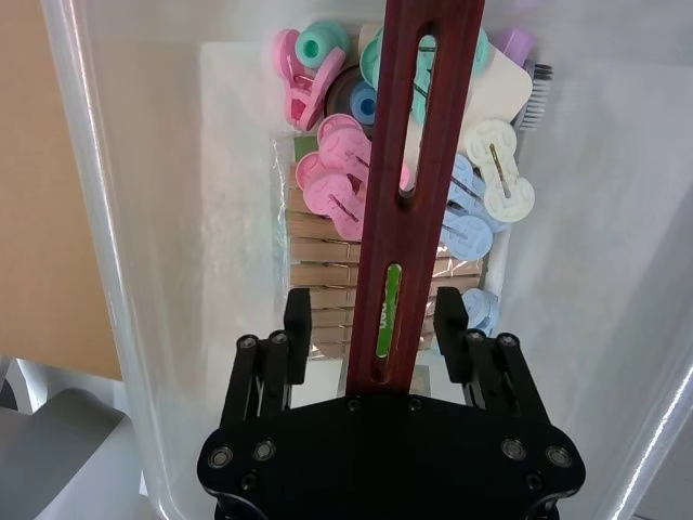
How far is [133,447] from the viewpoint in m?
0.514

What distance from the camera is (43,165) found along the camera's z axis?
13.50 inches

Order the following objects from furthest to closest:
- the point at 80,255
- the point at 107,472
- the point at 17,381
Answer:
1. the point at 17,381
2. the point at 107,472
3. the point at 80,255

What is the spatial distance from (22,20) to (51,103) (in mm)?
54

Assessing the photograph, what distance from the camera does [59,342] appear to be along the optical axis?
0.431m

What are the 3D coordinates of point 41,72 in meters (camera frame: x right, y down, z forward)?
(-0.221, -0.138, 0.307)

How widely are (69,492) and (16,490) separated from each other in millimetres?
46

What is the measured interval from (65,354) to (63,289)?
0.083 metres

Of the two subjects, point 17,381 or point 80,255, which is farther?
point 17,381

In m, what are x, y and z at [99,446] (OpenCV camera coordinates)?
(-0.270, 0.205, 0.463)

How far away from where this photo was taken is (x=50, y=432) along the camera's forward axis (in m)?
0.460

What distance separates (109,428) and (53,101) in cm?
35.9

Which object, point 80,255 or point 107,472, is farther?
point 107,472

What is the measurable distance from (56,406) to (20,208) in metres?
0.248

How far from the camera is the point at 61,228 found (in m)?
0.368

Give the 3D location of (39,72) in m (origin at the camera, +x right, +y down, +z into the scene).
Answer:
(-0.223, -0.138, 0.308)

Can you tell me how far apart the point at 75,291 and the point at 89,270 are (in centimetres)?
3.4

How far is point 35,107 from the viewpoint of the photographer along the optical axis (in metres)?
0.321

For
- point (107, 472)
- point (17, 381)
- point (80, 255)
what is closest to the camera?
point (80, 255)

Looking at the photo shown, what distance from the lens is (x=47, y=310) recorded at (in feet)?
1.359

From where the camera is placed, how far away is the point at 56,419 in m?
0.471

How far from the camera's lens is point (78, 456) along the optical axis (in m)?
0.451
